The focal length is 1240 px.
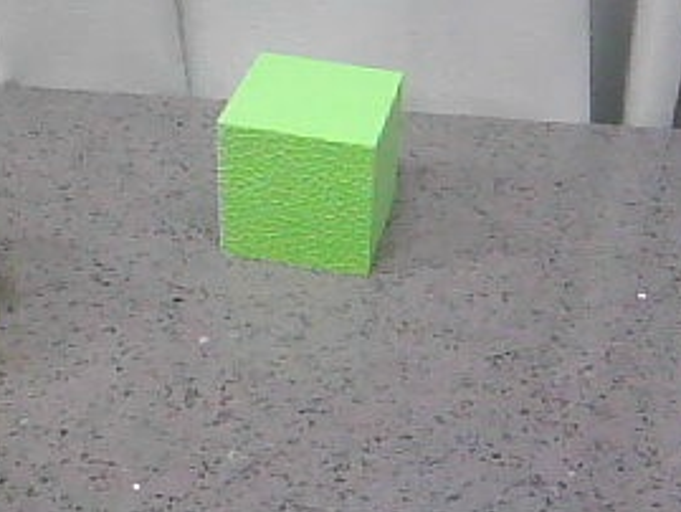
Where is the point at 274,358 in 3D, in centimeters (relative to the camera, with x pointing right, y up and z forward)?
(-2.4, -3.7, 44.9)

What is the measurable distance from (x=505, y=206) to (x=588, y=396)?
124 millimetres

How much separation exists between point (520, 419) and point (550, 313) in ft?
0.211

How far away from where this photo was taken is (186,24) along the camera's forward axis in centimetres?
59.6

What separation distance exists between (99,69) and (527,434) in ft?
0.950

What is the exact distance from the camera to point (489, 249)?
51.1cm

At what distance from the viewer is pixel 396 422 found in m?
0.424

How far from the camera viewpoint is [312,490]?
1.303 ft

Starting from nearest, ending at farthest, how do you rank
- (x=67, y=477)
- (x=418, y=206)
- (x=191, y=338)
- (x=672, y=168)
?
(x=67, y=477), (x=191, y=338), (x=418, y=206), (x=672, y=168)

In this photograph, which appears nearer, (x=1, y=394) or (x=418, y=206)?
(x=1, y=394)

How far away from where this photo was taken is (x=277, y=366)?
446mm

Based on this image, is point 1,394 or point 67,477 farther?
point 1,394

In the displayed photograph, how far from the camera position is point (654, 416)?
1.412 ft

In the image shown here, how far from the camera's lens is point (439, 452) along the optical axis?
0.413m

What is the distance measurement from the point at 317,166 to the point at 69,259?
0.349ft

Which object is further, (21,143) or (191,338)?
(21,143)

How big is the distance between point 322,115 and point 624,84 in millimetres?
206

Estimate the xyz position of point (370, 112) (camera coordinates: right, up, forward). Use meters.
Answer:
(0.012, 0.055, 0.476)

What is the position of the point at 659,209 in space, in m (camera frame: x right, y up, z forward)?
(0.141, 0.021, 0.542)

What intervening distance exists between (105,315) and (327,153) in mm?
102

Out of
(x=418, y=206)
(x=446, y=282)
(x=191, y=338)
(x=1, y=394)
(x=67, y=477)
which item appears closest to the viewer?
(x=67, y=477)

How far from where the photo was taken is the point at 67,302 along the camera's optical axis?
47.1 cm

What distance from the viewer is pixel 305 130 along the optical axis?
463 mm
